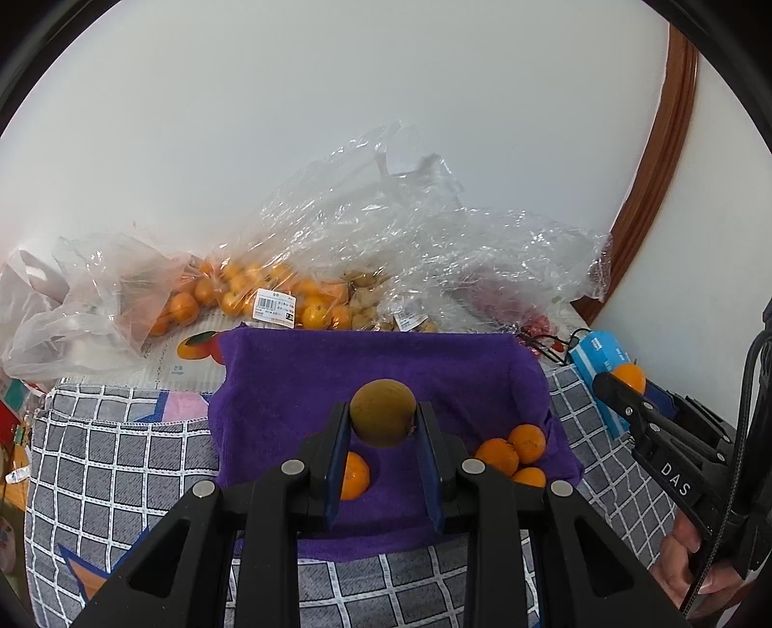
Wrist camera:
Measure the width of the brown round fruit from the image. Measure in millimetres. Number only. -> 26
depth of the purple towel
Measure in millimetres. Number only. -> 342
